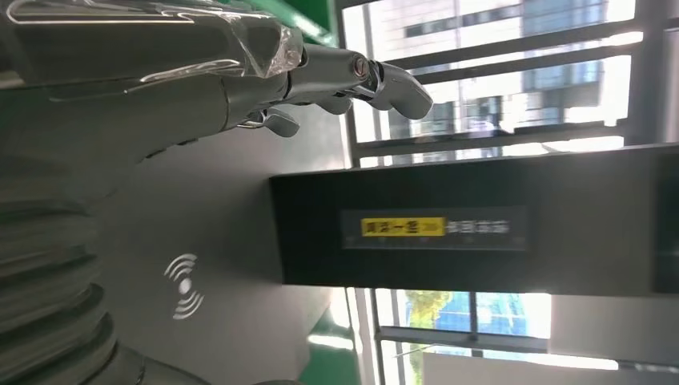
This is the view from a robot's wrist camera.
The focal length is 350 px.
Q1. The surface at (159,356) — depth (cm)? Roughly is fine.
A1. 28 centimetres, roughly.

